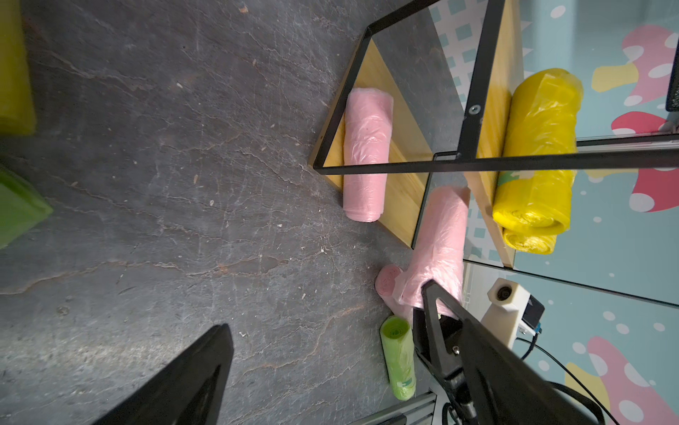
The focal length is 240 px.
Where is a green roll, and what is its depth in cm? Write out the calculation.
Position in the image: (394, 331)
Opposite edges: (393, 316), (406, 399)
Size in the image = sqrt((406 - 393)^2 + (399 - 316)^2) = 84 px
Real size: about 14.2 cm
Depth = focal length * real size / size in the image = 240 * 14.2 / 84 = 40.6 cm
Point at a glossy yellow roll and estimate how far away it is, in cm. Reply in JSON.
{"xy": [529, 244], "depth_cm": 24.3}
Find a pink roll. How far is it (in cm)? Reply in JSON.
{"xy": [369, 102], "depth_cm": 27.7}
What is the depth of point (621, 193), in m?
0.603
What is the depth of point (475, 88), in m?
0.171
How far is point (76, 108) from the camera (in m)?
0.143
